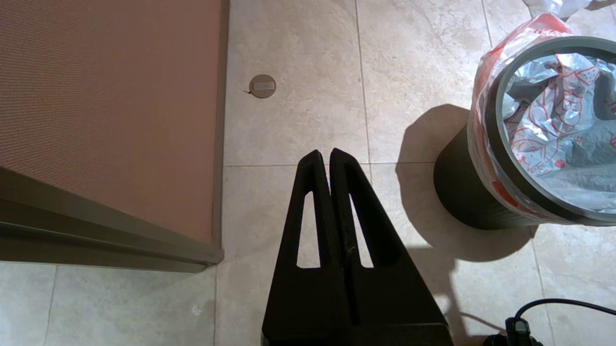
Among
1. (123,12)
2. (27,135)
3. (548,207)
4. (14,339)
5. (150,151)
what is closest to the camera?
(27,135)

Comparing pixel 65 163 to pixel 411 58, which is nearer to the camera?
pixel 65 163

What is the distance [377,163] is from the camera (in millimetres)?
733

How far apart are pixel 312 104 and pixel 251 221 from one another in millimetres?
283

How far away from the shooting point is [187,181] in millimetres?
463

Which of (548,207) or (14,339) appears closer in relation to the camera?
(548,207)

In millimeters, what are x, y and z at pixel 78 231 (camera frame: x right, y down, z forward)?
(-146, 37, 215)

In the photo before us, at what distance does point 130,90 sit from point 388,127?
0.56m

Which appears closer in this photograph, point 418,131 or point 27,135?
point 27,135

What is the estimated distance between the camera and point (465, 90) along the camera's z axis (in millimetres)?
794

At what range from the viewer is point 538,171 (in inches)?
22.74

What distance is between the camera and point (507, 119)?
0.58 m

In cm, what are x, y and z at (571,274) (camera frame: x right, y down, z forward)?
(50.2, 19.4, 68.1)

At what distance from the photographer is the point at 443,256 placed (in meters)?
0.68

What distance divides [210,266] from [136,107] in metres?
0.43

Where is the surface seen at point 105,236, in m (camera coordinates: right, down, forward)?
(-0.144, 0.045, 0.242)

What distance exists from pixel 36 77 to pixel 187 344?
22.65 inches

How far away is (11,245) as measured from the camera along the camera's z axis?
0.20 m

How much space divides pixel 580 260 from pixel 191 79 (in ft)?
2.56

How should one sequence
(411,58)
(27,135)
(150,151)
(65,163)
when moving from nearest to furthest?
(27,135) < (65,163) < (150,151) < (411,58)

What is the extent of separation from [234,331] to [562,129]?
64.4cm

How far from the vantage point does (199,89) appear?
0.54 metres

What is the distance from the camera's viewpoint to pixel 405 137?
2.468ft
